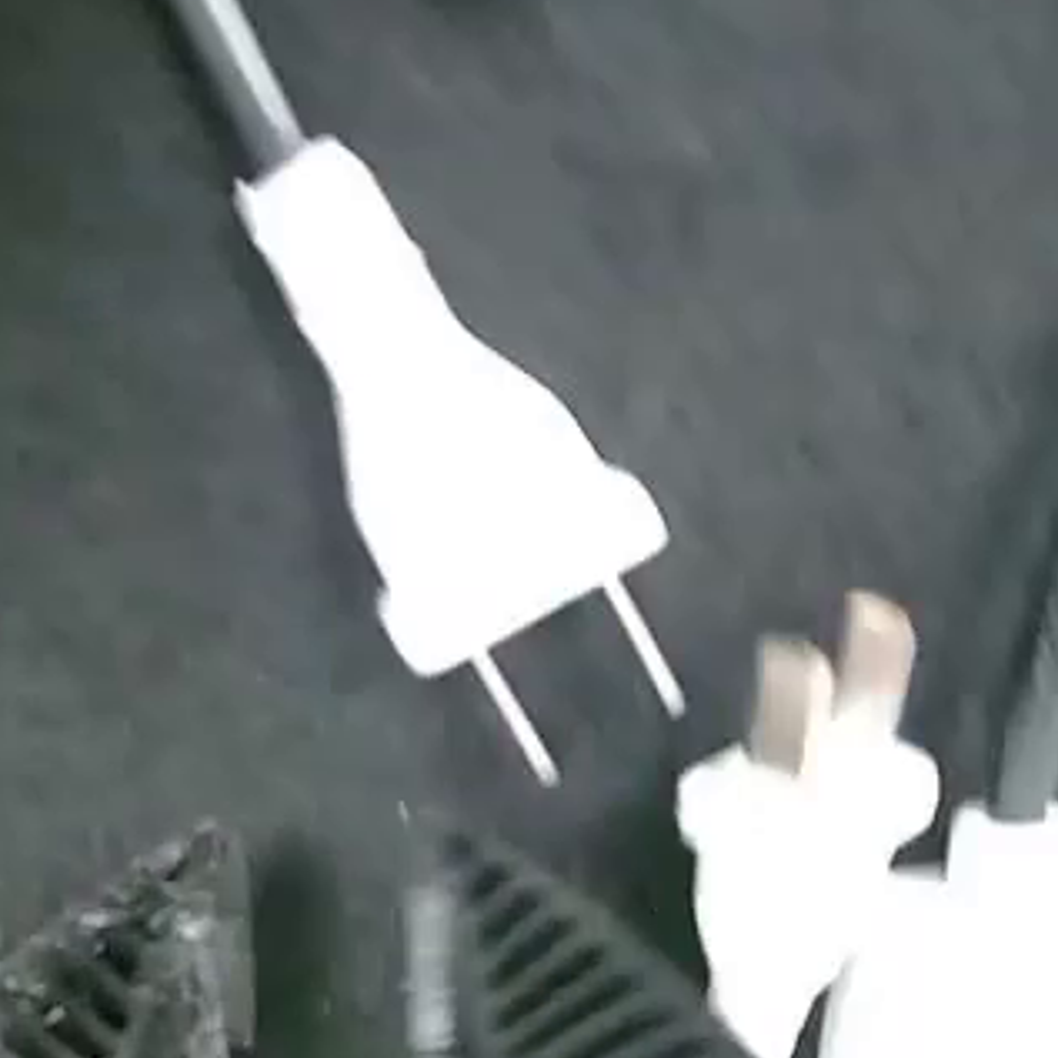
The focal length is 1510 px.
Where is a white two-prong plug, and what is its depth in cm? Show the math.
Pixel: (492, 512)
Edges: (362, 534), (538, 380)
Size in the image = √((538 − 362)² + (534 − 380)²) = 234 px
True size ≈ 1.9 cm
Depth = focal length × true size / size in the image = 1510 × 1.9 / 234 = 12.3 cm
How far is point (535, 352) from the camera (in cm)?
12.8
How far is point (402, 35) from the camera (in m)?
0.118
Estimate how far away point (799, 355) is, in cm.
13.2
